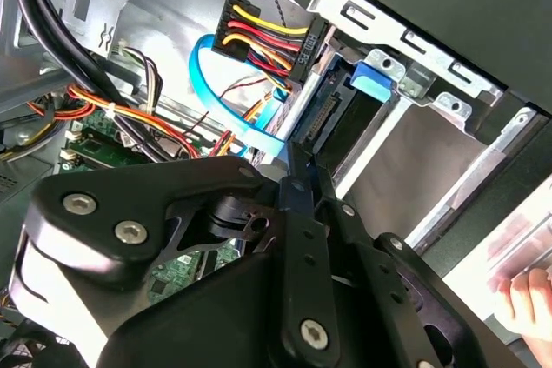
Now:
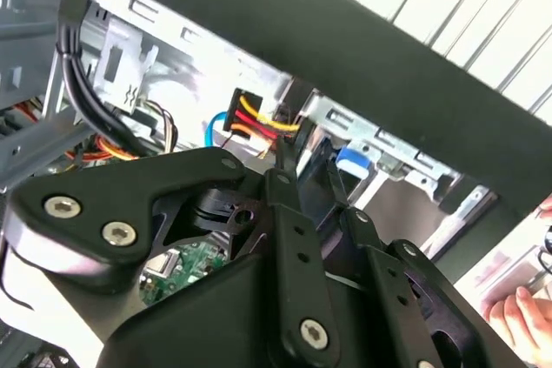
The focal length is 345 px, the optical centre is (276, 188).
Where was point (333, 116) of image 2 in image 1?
[350, 11]
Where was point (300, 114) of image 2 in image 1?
[308, 11]
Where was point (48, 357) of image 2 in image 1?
[23, 344]
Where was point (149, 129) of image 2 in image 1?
[132, 86]
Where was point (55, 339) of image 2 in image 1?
on the gripper
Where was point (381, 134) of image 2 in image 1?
[408, 36]
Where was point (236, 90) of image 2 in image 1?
out of view
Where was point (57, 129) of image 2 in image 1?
[15, 71]
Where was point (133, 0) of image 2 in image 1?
out of view
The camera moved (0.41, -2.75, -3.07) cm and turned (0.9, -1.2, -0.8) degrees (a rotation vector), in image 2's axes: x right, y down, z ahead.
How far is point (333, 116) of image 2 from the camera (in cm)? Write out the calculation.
In image 1: (350, 11)
Lens distortion: small
Corrected for the turn = (350, 11) rotated by (-0.9, 1.2, 0.8) degrees = (359, 18)
Parallax in y = 18 - 116 = -98 px
Pixels from centre = 18 - 188 = -170 px
Depth = (focal length · move down - pixels from centre · move ahead) / parallax = (345 · (-2.75) - (-170) · (-3.07)) / (-98) = (-948.75 - 521.9) / (-98) = -1470.65 / (-98) = 15.0 cm
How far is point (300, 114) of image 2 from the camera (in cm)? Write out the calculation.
In image 1: (308, 11)
Lens distortion: small
Corrected for the turn = (308, 11) rotated by (-0.9, 1.2, 0.8) degrees = (317, 18)
Parallax in y = 18 - 114 = -96 px
Pixels from centre = 18 - 188 = -170 px
Depth = (focal length · move down - pixels from centre · move ahead) / parallax = (345 · (-2.75) - (-170) · (-3.07)) / (-96) = (-948.75 - 521.9) / (-96) = -1470.65 / (-96) = 15.3 cm
